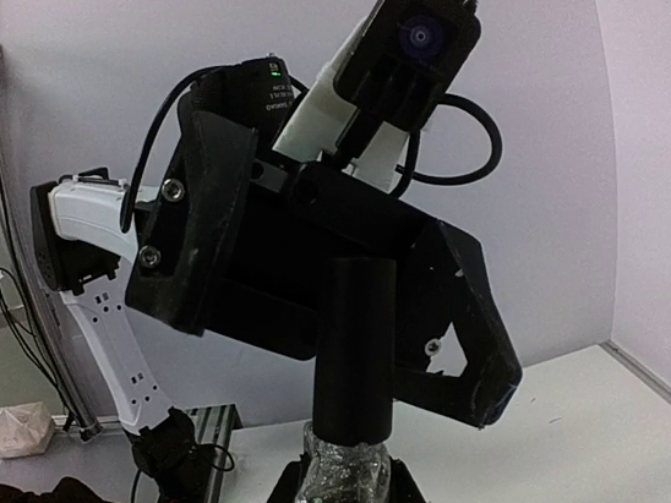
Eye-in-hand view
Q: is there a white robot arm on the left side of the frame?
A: Yes, a white arm with black joints is on the left.
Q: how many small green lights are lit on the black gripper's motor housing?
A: Just one
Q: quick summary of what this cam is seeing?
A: A black robot gripper with a camera mounted on it is up close around a black cylinder sitting on something clear and crinkly, with pale walls and a white surface behind.
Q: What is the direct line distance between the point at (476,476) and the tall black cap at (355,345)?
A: 53.0cm
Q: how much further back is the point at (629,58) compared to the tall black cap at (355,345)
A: 44.2cm
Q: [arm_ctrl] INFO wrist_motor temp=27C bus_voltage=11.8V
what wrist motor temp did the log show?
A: 27 °C
